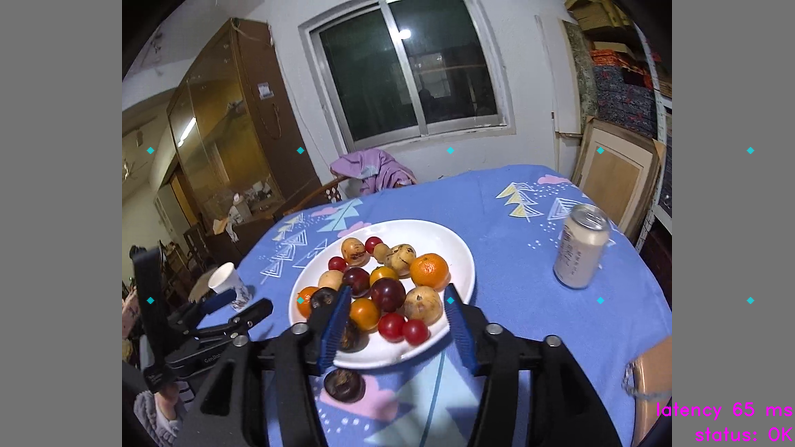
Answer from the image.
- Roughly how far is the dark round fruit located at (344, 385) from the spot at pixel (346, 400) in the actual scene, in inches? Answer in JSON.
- {"value_in": 0.6}
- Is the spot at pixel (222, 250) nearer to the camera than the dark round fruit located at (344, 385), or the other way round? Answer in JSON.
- {"value": "dark round fruit located at (344, 385)"}
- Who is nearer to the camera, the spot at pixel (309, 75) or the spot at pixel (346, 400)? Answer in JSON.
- {"value": "spot at pixel (346, 400)"}
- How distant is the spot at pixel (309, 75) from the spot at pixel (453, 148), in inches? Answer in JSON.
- {"value_in": 42.2}
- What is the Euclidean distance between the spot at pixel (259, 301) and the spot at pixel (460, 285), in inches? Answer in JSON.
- {"value_in": 8.6}
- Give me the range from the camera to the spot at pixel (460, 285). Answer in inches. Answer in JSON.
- {"value_in": 9.3}
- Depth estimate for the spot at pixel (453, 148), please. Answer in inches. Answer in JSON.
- {"value_in": 47.1}
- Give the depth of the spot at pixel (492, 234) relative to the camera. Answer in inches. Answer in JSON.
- {"value_in": 12.6}
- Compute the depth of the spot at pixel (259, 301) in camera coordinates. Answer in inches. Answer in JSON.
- {"value_in": 6.5}
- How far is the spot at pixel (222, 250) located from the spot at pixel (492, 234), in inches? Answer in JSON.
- {"value_in": 71.3}
